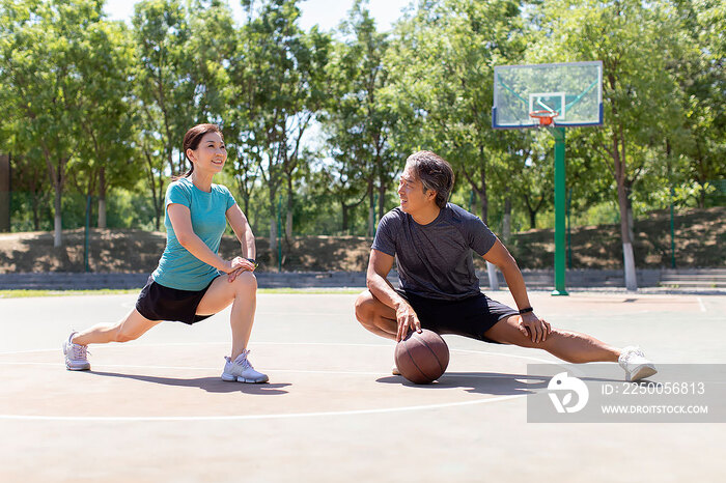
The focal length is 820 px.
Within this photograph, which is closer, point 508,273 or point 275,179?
point 508,273

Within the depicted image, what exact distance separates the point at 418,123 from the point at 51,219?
1626cm

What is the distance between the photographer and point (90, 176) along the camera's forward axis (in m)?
36.8

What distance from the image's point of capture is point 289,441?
12.1 feet

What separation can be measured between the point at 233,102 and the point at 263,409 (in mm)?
27549

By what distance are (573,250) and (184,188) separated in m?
23.4

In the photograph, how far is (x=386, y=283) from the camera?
5414 mm

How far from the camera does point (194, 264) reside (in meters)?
5.68

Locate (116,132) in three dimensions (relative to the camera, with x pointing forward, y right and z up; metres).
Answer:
(29.84, -8.97, 3.98)

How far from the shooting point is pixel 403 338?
17.0 feet

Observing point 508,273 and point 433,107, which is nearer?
point 508,273

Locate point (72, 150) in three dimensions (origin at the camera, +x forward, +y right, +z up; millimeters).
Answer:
(29953, -10629, 3315)

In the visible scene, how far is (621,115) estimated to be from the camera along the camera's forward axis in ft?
68.4

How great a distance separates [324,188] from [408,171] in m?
31.9

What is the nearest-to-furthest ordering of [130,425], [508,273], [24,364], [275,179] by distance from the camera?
1. [130,425]
2. [508,273]
3. [24,364]
4. [275,179]

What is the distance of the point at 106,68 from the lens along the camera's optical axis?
28.6 meters

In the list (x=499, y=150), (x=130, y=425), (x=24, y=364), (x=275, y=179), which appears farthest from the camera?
(x=275, y=179)

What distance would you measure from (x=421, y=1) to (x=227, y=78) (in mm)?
10289

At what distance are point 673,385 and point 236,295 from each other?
9.49 feet

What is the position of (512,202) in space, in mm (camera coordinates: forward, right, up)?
(36000, 6581, 1708)

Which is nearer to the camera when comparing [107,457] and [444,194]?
[107,457]

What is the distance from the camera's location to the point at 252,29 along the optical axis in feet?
96.2

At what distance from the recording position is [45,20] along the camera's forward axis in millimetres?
28109
